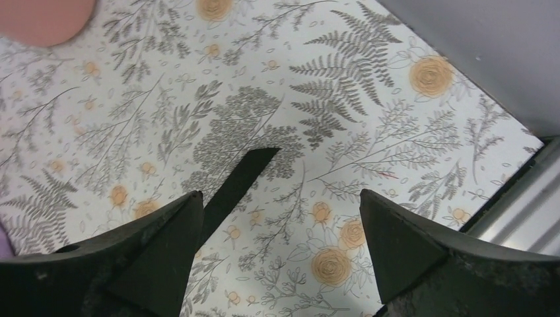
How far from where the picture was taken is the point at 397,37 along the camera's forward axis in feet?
0.938

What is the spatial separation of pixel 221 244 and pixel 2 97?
30.5 centimetres

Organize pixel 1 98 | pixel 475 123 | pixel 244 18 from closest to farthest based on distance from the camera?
pixel 475 123 < pixel 244 18 < pixel 1 98

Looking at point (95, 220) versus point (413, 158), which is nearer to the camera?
point (413, 158)

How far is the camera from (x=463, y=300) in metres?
0.065

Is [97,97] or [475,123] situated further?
[97,97]

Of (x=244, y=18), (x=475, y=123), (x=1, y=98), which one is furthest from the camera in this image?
(x=1, y=98)

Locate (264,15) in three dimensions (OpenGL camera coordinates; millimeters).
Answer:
(-19, 154, -299)

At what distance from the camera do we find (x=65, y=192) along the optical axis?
317 mm

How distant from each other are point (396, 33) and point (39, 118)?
40.2 centimetres

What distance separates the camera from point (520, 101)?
28.4 cm

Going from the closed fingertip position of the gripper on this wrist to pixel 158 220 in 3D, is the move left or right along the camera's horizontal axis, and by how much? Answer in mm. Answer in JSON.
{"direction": "left", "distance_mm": 44}

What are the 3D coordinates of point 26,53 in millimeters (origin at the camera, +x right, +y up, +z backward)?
(-293, 125, -324)

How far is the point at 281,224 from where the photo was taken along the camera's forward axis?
295mm

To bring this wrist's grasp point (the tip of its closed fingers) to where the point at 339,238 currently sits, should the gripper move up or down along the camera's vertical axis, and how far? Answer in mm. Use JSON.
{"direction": "down", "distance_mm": 60}

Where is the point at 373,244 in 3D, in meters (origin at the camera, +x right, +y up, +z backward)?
(0.041, -0.037, -0.130)

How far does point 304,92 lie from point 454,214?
0.193 m

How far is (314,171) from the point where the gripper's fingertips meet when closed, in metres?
0.147

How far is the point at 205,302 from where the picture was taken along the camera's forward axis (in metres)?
0.301

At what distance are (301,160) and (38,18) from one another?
0.292 m

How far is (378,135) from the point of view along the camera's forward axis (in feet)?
0.940

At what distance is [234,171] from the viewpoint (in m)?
0.300

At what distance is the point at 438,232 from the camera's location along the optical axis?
0.090m

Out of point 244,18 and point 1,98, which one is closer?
point 244,18

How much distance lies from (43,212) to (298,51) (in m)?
0.336

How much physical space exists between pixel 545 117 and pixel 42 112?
0.536m

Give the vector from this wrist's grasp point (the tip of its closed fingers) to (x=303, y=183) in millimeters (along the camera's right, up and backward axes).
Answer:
(22, -4, -144)
